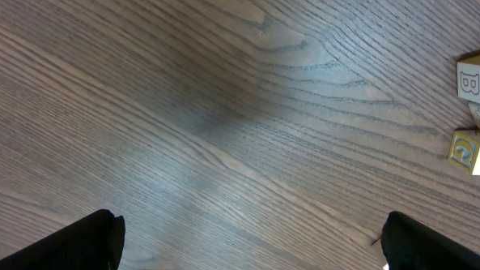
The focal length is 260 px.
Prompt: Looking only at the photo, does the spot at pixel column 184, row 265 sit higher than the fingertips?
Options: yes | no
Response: no

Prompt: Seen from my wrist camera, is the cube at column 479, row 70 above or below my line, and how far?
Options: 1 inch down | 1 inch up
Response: 1 inch up

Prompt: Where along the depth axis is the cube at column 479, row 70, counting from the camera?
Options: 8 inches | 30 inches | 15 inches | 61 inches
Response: 8 inches

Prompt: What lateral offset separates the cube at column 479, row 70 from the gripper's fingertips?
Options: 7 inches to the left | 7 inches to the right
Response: 7 inches to the right

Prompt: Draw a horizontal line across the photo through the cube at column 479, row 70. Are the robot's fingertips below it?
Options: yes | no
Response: yes

